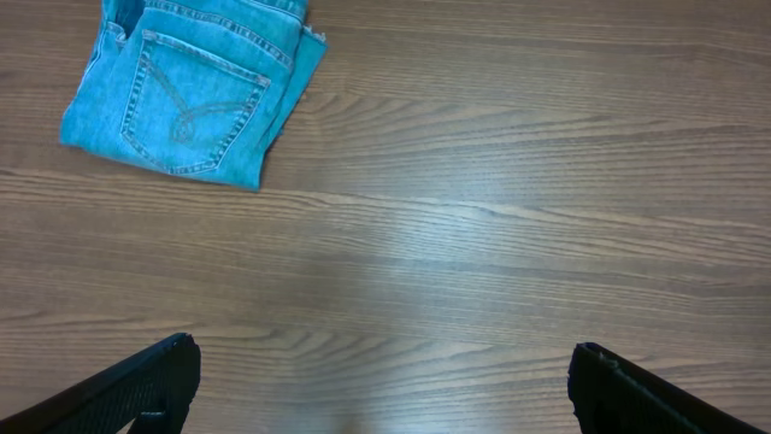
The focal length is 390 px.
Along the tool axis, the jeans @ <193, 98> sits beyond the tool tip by 14.3 inches.
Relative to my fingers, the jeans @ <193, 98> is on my left.
